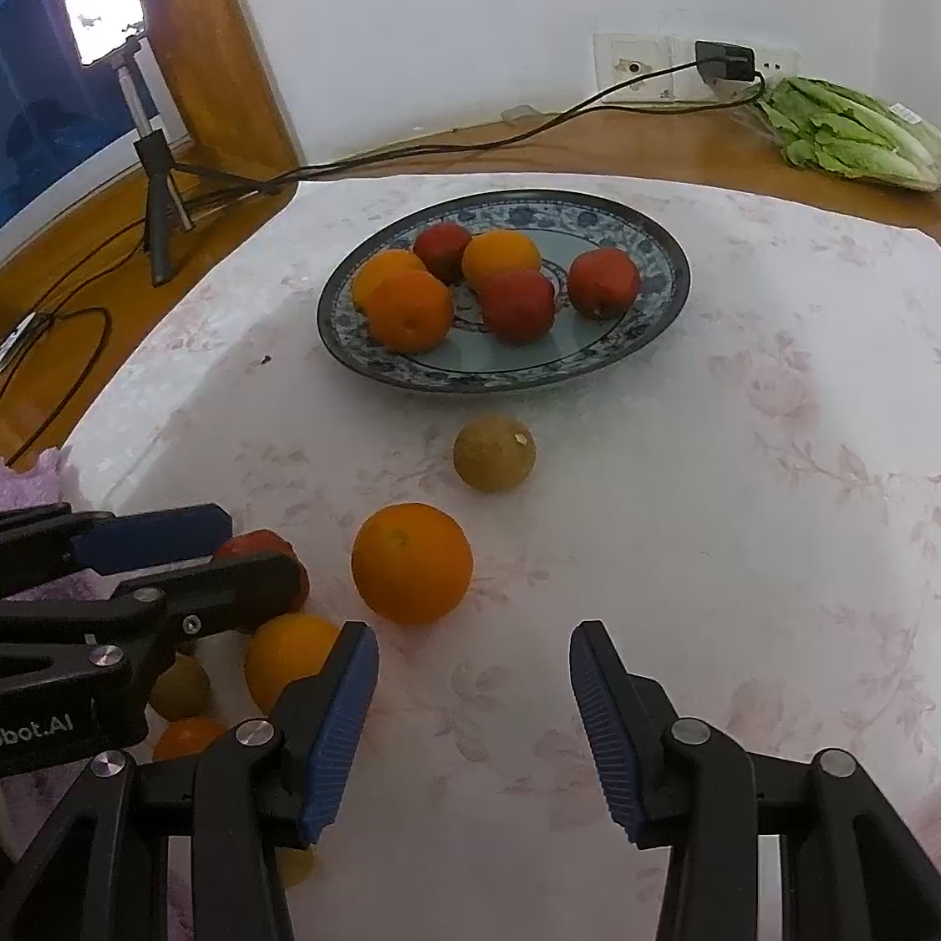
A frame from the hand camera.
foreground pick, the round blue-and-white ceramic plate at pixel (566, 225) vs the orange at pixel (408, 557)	The orange.
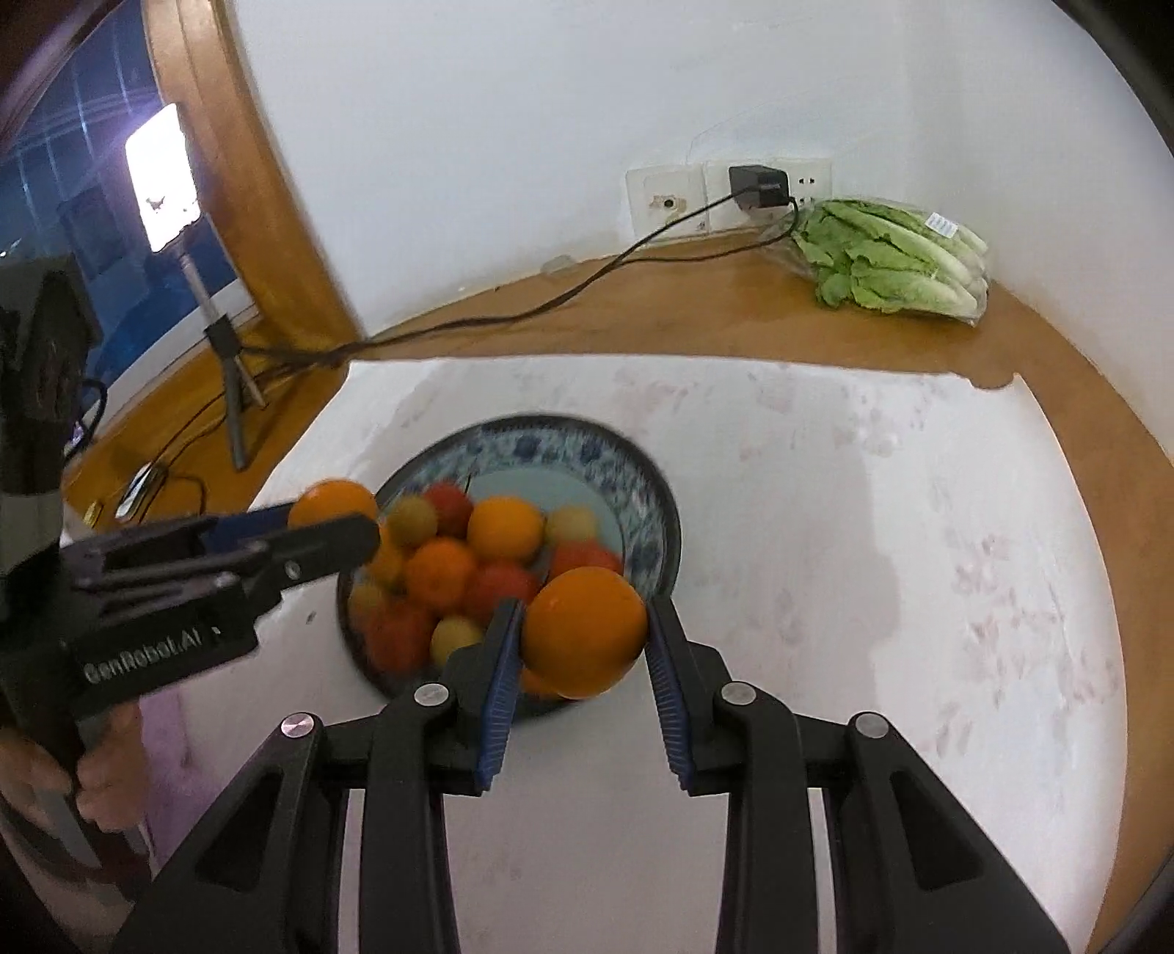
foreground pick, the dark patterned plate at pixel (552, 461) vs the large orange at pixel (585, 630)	The large orange.
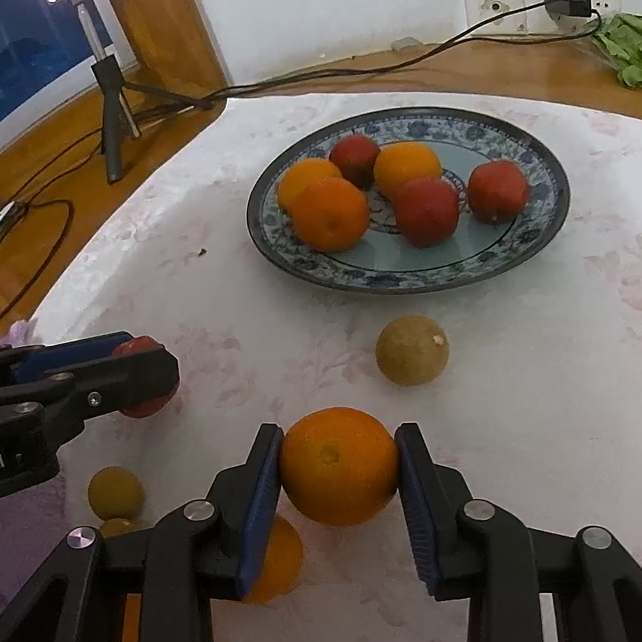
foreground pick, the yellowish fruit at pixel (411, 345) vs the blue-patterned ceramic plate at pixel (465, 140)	The yellowish fruit.
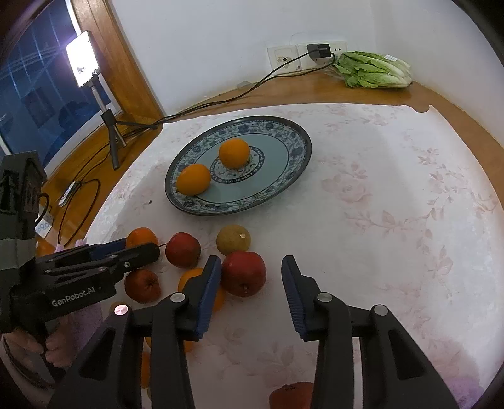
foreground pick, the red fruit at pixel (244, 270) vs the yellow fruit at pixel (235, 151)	The red fruit.
